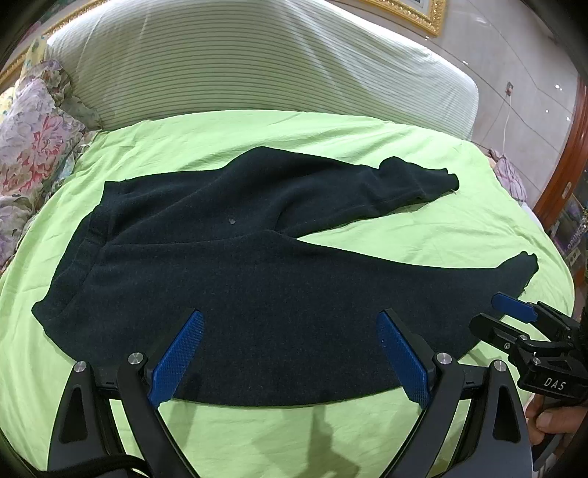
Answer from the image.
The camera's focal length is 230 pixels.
Guess how far the green bed sheet at (440, 235) is from the lens. In inches, please.
11.1 in.
Find which of point (199, 182) and point (201, 82) lies farther from the camera.
Point (201, 82).
How far from the camera would you say point (189, 424) is? In inches, please.
4.6 in.
Camera distance of the striped padded headboard at (257, 62)? In inches, please.
13.9 in.
